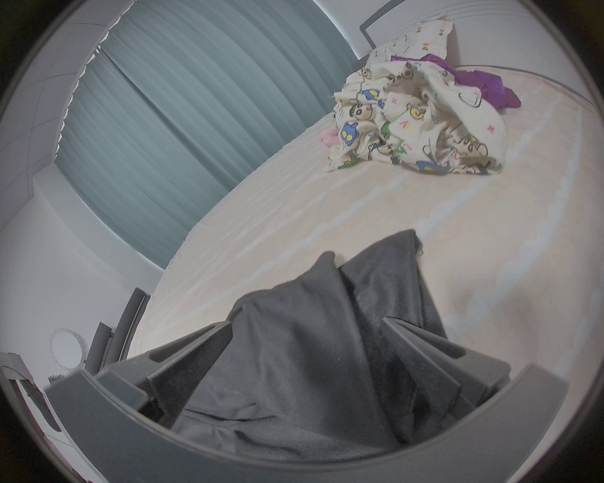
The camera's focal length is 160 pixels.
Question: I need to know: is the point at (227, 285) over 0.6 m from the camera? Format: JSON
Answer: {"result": false}

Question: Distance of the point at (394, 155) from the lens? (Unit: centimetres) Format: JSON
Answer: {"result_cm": 18.8}

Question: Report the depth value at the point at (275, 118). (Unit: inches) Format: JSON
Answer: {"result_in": 44.6}

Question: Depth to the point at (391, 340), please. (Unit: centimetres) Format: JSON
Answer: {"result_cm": 7.5}

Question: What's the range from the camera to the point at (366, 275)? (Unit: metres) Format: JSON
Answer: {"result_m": 0.119}

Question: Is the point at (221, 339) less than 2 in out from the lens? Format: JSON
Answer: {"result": false}

